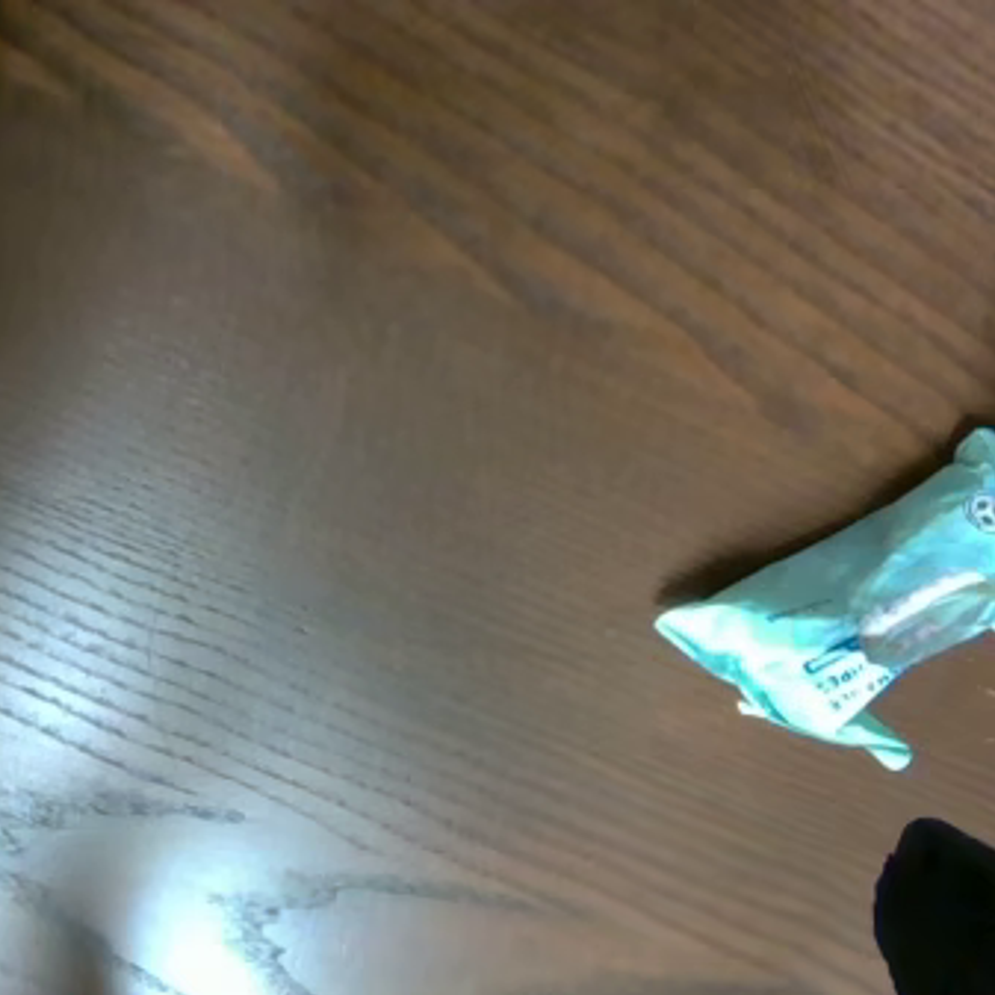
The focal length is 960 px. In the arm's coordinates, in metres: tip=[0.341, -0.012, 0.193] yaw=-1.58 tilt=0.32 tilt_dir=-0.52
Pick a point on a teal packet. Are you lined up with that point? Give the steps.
Teal packet: at (952, 565)
Going straight down, the gripper lands at: (308, 526)
Error right in the picture ≈ 0.186 m
Error up in the picture ≈ -0.008 m
Picture right, in the arm's axes = (cos(yaw), sin(yaw)) = (cos(-1.58), sin(-1.58)) = (-0.009, -1.000)
Picture up, in the arm's axes = (-sin(yaw), cos(yaw)) = (1.000, -0.009)
Move = error right × picture right + error up × picture up = 0.186 × (-0.009, -1.000) + (-0.008) × (1.000, -0.009) = (-0.010, -0.186) m
New position = tip + move = (0.341, -0.012) + (-0.010, -0.186) = (0.331, -0.198) m
Distance to move = √((-0.010)² + (-0.186)²) = 0.186 m
Lined up (within 0.02 m)? 0.186 ≥ 0.02, so no
